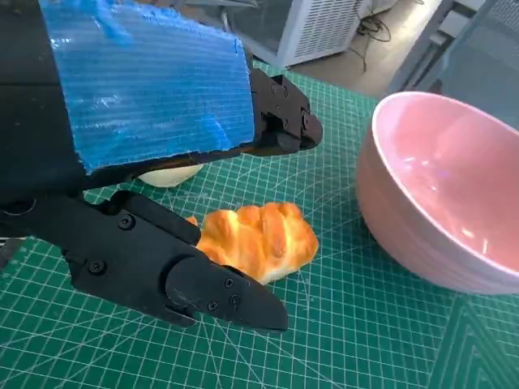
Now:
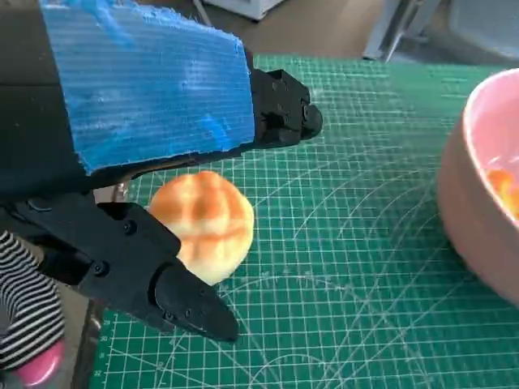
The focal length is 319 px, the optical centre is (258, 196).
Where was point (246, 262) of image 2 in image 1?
[190, 182]
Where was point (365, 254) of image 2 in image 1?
hidden
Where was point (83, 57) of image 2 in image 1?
on the gripper
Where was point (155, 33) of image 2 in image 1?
on the gripper
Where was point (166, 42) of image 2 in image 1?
on the gripper
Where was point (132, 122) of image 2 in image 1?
on the gripper
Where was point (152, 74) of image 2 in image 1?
on the gripper
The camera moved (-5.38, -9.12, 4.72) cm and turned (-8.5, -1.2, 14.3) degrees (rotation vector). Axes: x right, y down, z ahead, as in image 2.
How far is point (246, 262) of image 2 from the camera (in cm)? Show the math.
Same point in image 1: (190, 182)
Lens distortion: small
With the camera's turn undone = (190, 182) rotated by (8.5, 1.2, -14.3) degrees = (189, 151)
Shift in y = 151 - 262 = -111 px
Pixels from centre = 151 - 196 = -45 px
Depth = (focal length * move down - pixels from centre * move ahead) / shift = (319 * (-9.12) - (-45) * 4.72) / (-111) = (-2909.28 - (-212.4)) / (-111) = -2696.88 / (-111) = 24.3 cm
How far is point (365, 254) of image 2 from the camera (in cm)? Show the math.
Same point in image 1: hidden, so can't triangulate
Depth by eye ≈ 25.2 cm
